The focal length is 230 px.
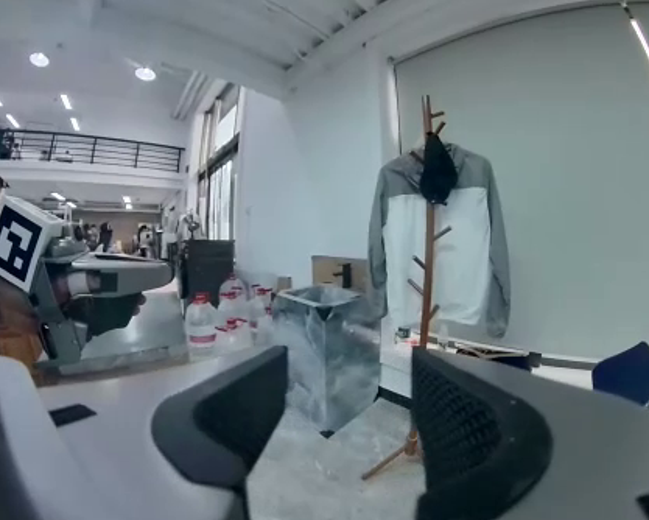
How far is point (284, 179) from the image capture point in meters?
2.257

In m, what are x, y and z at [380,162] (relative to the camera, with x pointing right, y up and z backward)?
(0.366, 0.640, -1.434)

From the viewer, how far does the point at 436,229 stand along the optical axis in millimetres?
839

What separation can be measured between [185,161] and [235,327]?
6.277 m

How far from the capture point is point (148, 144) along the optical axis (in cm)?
515.4

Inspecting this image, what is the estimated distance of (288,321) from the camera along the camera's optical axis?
53.83 inches

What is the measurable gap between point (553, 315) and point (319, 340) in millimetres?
1250

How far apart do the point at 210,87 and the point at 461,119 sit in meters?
5.697

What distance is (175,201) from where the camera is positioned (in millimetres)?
6009

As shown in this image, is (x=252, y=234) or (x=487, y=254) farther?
(x=252, y=234)

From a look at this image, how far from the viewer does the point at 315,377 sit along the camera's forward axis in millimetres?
1227

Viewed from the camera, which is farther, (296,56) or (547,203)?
(296,56)

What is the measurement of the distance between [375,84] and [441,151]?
3.691 ft

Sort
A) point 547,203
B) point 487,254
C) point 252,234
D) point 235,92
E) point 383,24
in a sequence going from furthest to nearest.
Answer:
point 235,92
point 252,234
point 383,24
point 547,203
point 487,254

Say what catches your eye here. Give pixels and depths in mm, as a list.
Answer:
- coat rack (428, 271): 827 mm

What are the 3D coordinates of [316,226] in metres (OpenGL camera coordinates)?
(-0.066, 0.275, -1.927)

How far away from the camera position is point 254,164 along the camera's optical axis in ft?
8.946

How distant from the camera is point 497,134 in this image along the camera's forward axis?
103.4 centimetres
